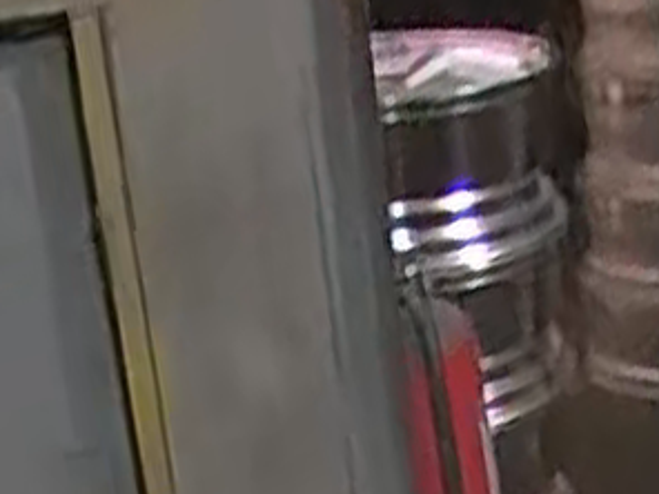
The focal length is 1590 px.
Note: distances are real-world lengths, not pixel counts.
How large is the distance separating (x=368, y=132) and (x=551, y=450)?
0.783 meters

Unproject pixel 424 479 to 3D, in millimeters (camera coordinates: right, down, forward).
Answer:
(102, 252, 1711)

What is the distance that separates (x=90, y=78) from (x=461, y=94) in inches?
28.39

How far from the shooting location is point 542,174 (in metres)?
1.919

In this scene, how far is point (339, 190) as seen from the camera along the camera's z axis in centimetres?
146.9

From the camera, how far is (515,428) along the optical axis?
2055 millimetres

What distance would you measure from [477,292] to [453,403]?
11.98 inches

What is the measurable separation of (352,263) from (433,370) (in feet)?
0.506

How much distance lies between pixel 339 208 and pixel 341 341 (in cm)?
19.6

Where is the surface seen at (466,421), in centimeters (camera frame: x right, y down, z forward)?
(14.8, 18.9, 170.7)

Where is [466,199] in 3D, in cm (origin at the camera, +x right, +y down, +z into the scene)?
(16.7, -5.9, 194.3)

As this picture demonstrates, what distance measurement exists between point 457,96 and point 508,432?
43.9cm

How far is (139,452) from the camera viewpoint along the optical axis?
5.561 feet

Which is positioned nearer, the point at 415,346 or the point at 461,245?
the point at 415,346

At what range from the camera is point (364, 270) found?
1538mm

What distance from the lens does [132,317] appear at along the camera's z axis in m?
1.552

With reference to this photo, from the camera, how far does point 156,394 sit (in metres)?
1.656

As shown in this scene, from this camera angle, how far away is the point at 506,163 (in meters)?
2.063

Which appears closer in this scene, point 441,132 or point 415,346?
point 415,346

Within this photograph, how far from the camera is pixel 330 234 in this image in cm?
148.4
